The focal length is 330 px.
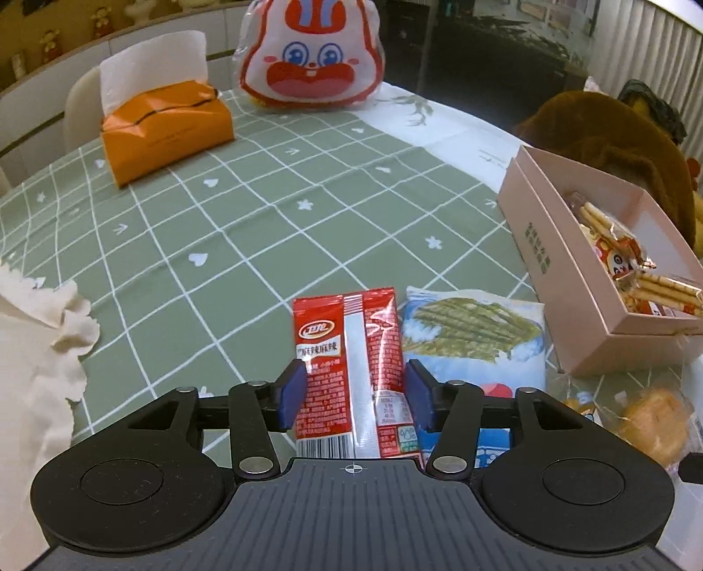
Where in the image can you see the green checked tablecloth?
(245, 210)

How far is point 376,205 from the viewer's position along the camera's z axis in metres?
0.284

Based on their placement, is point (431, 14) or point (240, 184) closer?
point (240, 184)

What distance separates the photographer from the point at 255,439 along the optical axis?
70mm

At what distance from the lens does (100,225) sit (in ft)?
0.822

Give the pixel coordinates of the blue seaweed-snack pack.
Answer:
[476, 337]

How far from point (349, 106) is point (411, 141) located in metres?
0.137

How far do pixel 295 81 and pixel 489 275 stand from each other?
367 millimetres

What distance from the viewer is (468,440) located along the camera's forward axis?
0.226 feet

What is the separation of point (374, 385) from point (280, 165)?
10.27 inches

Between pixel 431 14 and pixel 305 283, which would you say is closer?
pixel 305 283

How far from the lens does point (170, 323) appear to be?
19.2cm

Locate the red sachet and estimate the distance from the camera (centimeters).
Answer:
[349,359], 15.0 centimeters

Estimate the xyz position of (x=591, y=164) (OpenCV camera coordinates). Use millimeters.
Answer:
(521, -275, 537)

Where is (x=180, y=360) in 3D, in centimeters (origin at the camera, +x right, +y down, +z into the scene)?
(-10.4, 4.2, 17.6)

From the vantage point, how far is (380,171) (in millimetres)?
322

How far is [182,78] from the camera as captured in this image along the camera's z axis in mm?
289

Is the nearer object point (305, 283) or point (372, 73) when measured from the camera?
point (305, 283)

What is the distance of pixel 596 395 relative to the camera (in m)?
0.174

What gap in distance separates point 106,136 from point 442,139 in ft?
1.332
